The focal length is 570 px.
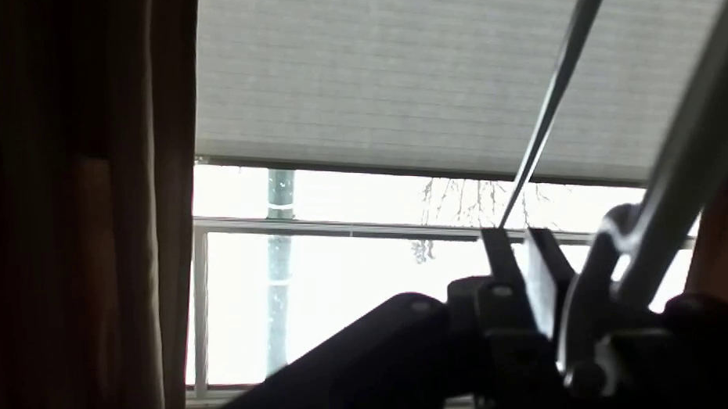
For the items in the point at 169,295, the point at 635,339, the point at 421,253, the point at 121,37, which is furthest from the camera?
the point at 421,253

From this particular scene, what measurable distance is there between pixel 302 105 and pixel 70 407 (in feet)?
1.951

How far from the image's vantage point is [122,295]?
0.890m

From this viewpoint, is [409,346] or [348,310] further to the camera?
[348,310]

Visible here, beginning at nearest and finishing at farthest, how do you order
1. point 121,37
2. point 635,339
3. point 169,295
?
1. point 635,339
2. point 121,37
3. point 169,295

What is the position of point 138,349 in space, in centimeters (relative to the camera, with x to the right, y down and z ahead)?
(-34.6, 22.4, 91.7)

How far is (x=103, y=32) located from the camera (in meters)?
0.806

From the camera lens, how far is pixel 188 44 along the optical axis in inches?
32.96

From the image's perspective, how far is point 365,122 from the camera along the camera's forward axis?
0.960 m

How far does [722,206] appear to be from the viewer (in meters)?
1.013

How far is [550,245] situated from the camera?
147mm

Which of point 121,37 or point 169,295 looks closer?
point 121,37

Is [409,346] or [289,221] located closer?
[409,346]

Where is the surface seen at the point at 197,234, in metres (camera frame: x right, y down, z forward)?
(-0.296, 0.053, 1.057)

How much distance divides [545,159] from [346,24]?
1.382ft

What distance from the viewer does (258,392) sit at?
0.095 metres

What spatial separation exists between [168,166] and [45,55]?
0.209 meters

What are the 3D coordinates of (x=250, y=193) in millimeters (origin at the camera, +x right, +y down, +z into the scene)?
(-199, -19, 1038)

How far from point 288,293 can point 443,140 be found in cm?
42.4

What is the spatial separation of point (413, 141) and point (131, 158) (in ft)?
1.435

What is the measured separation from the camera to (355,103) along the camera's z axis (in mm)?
948

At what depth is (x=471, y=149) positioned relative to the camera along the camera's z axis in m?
0.995

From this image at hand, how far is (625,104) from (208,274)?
0.821 metres
